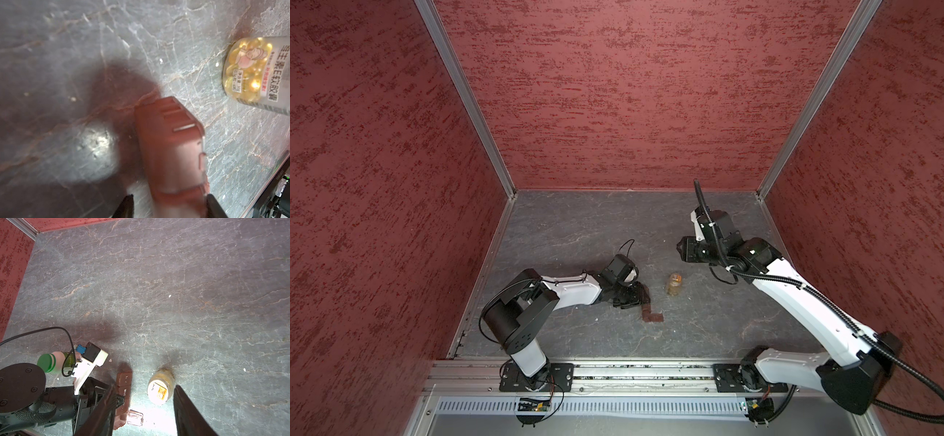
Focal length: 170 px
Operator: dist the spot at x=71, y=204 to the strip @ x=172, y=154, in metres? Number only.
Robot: 0.056
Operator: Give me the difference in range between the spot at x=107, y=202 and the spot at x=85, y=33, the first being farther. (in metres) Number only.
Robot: 0.026
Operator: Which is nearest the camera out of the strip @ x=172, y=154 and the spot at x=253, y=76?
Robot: strip @ x=172, y=154
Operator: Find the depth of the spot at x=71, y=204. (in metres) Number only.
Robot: 0.086
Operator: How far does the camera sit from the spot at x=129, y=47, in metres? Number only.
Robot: 0.081
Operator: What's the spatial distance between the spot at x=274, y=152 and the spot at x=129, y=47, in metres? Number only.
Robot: 0.316
